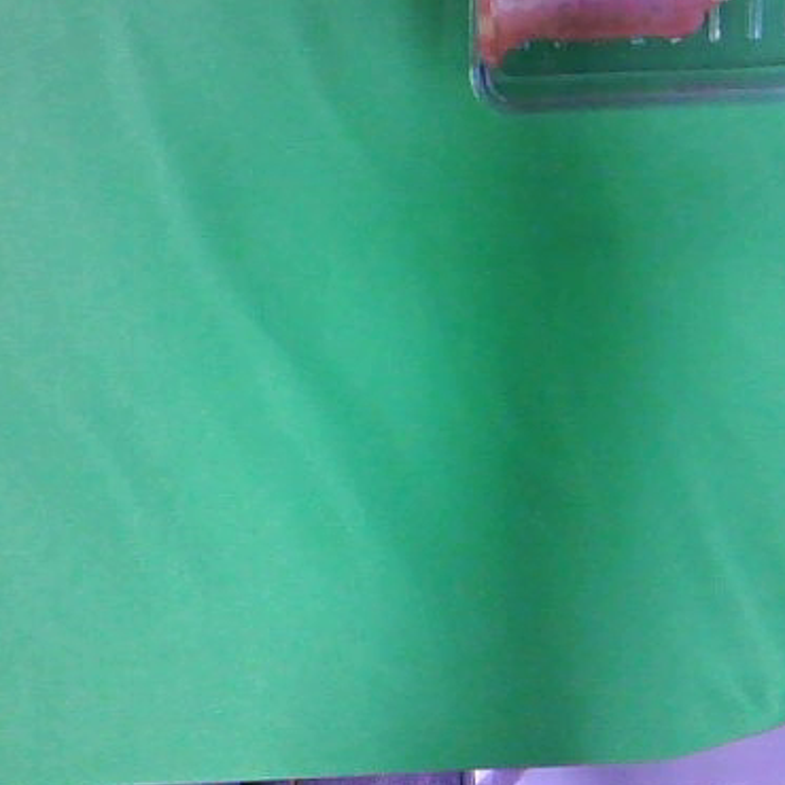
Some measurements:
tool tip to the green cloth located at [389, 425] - 20.3 cm
